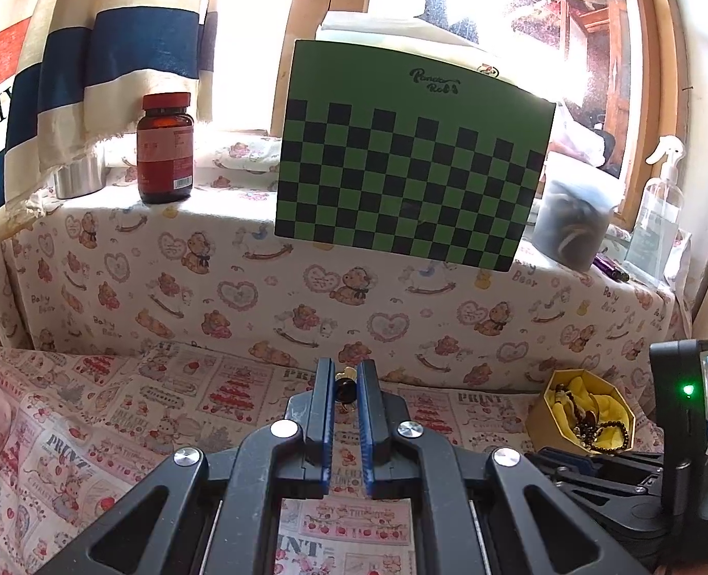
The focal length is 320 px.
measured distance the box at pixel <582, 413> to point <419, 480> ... 30.1 cm
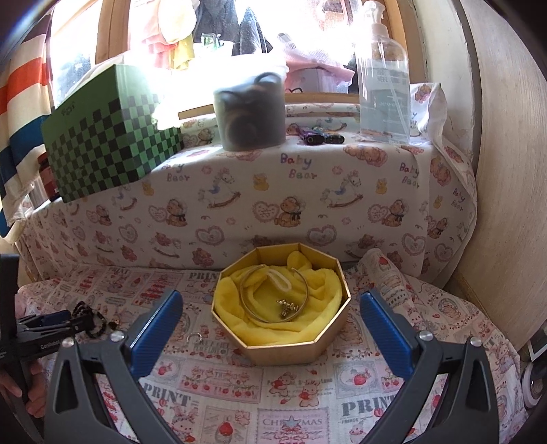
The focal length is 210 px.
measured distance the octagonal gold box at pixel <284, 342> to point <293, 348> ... 1.4 cm
